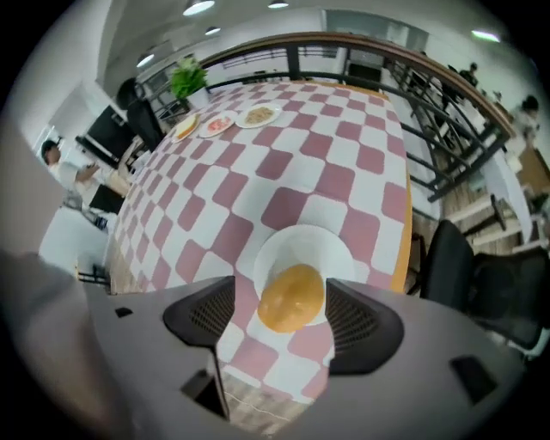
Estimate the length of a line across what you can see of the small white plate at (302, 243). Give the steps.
True size ≈ 15.4 cm
Edges: (253, 266), (348, 248)
Size in the image = √((348 − 253)² + (266 − 248)²) = 97 px
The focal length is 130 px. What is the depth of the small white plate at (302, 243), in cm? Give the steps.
Depth = focal length × true size / size in the image = 130 × 15.4 / 97 = 20.6 cm
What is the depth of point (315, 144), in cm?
27.5
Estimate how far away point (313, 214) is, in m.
0.22
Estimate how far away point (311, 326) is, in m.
0.16
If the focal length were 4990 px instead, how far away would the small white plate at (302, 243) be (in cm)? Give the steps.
Depth = focal length × true size / size in the image = 4990 × 15.4 / 97 = 792.2 cm
